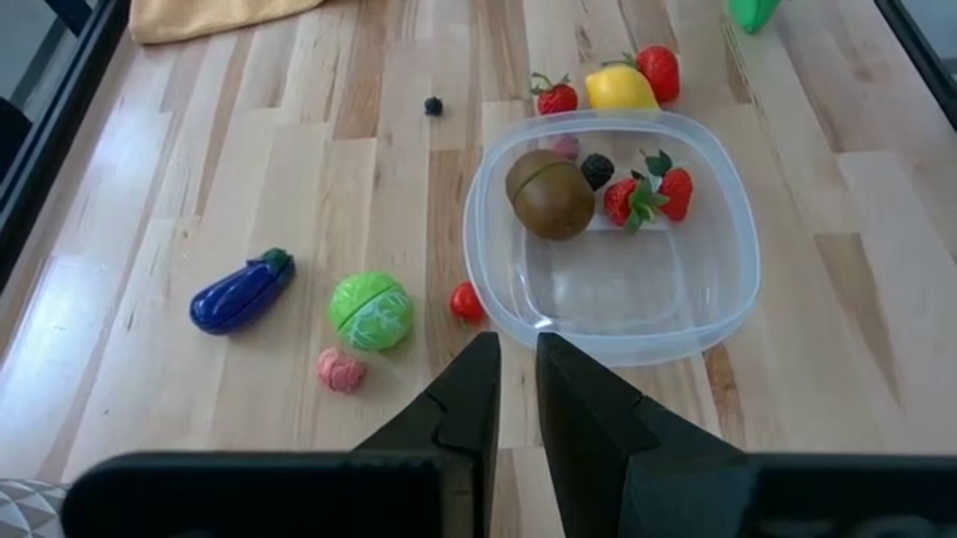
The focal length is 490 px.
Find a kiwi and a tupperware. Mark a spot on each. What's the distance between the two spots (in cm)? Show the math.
Kiwi: pixel (546, 186), depth ≈ 32.0 cm
Tupperware: pixel (646, 293), depth ≈ 31.9 cm
Gap in the image plane ≈ 9.7 cm
Depth gap = 32.0 - 31.9 = 0.1 cm
Straight-line distance = √(gap in the image plane² + depth gap²) = √(9.7² + 0.1²) = 9.7 cm
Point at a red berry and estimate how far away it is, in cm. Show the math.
Position in the image: (655, 60)
Edge pixels: (649, 48), (676, 94)
Apparent span = √((676 - 649)² + (94 - 48)²) = 53 px
Physical span ≈ 4.3 cm
Distance = focal length · physical span / apparent span = 490 · 4.3 / 53 = 39.8 cm
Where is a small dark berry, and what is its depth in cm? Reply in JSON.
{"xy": [595, 166], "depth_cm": 34.5}
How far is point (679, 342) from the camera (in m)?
0.303
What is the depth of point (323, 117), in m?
0.409
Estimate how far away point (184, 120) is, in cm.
42.0
